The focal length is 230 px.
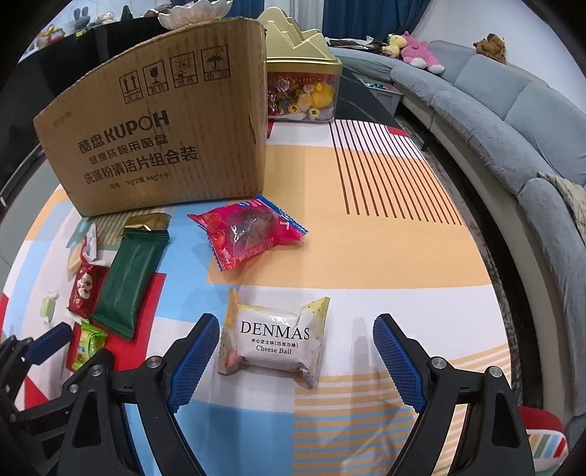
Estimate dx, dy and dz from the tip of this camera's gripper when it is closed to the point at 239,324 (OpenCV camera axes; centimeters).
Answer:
(-3.0, 0.0, -2.2)

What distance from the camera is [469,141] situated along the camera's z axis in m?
0.60

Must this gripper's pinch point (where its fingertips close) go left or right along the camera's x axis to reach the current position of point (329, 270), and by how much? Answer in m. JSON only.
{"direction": "right", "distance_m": 0.022}

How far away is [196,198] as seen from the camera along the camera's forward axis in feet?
0.61

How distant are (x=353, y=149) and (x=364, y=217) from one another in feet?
0.40

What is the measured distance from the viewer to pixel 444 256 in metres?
0.17

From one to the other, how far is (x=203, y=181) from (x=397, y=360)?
18.2 centimetres

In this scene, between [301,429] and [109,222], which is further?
[109,222]

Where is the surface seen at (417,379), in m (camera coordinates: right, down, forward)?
(0.043, 0.045, 0.063)

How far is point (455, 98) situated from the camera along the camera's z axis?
638mm

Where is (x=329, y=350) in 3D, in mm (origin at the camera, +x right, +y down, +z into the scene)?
(20, 59, 126)

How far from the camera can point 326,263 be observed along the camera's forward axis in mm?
162

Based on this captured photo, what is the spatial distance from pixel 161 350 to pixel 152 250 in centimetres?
7.8

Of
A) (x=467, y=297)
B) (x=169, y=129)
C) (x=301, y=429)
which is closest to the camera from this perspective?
(x=301, y=429)

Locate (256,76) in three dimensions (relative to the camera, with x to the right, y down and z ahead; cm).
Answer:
(-2.6, -11.6, 11.4)

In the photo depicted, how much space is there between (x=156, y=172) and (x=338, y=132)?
0.24 m

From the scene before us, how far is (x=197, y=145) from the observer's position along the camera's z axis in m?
0.14

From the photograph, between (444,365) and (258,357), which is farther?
(258,357)

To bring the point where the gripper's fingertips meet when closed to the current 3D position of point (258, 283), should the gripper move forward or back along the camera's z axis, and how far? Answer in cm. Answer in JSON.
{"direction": "forward", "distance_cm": 2.2}

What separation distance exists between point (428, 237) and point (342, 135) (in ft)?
0.61

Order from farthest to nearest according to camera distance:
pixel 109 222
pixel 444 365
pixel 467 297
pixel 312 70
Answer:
pixel 312 70
pixel 109 222
pixel 467 297
pixel 444 365

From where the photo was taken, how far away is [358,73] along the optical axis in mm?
1262

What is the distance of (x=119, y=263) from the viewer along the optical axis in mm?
145

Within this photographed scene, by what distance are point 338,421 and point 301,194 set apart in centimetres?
18.2

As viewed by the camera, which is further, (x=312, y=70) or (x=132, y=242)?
(x=312, y=70)

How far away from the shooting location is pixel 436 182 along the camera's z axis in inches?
9.00

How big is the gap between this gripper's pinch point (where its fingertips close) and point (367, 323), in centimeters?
4.6
